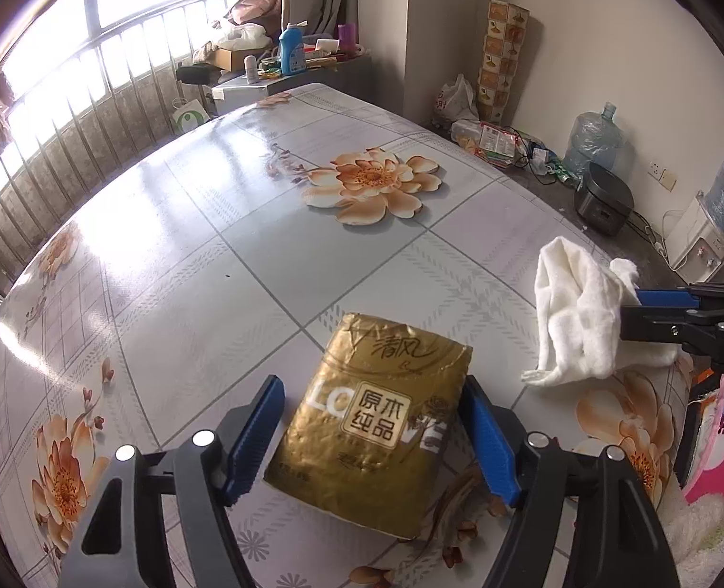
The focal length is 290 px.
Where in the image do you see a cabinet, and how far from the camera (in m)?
[291,79], 0.725 m

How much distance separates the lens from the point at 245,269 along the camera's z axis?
15.8 cm

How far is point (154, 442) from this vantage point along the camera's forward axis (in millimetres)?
100

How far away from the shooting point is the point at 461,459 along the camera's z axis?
99 millimetres

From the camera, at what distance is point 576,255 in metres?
0.114

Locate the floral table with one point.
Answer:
(224, 217)

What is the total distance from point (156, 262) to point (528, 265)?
245 mm

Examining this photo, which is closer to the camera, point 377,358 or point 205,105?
point 377,358

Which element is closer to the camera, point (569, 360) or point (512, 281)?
point (569, 360)

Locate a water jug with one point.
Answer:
[595,141]

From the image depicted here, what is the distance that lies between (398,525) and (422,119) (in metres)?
1.528

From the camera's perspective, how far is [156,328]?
136 mm

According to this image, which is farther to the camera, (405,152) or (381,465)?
(405,152)

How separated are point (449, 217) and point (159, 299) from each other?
190 millimetres

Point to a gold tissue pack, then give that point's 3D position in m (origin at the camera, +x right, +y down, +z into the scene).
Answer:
(374, 428), at (0.004, 0.041, 0.083)

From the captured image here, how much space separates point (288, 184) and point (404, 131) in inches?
5.53

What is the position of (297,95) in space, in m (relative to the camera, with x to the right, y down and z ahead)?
(-0.090, -0.278, 0.331)

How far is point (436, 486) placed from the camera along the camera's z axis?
9.4cm

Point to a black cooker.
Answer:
(604, 198)

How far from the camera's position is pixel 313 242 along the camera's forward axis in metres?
0.168

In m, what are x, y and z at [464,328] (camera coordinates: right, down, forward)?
(0.049, 0.016, 0.134)

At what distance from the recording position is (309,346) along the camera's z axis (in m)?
0.130
